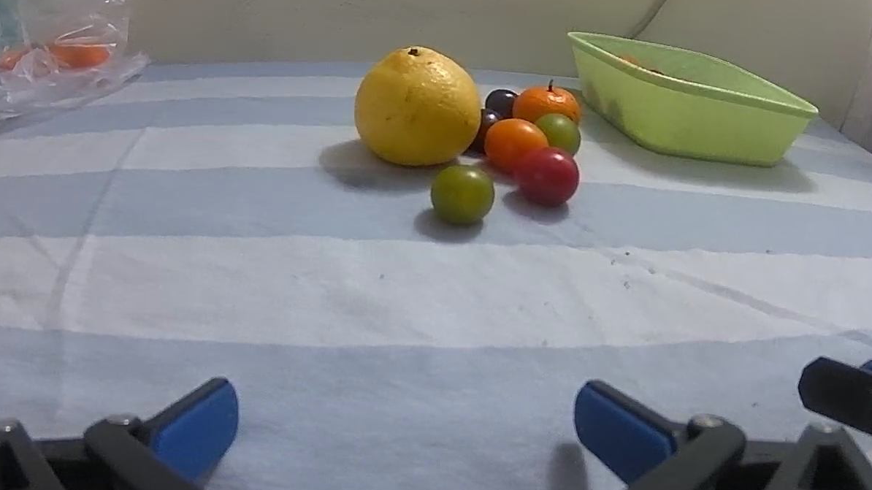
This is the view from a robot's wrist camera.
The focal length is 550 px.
Locate a mandarin and estimate the distance from the camera (centimetres).
x=547, y=101, 30.4 centimetres
Find the large yellow citrus. Give the pixel, then the depth in centimetres.
x=416, y=106, 24.9 centimetres
How far is the red tomato near x=547, y=175 from where the picture was taken in centimetres? Digits only.
24.7
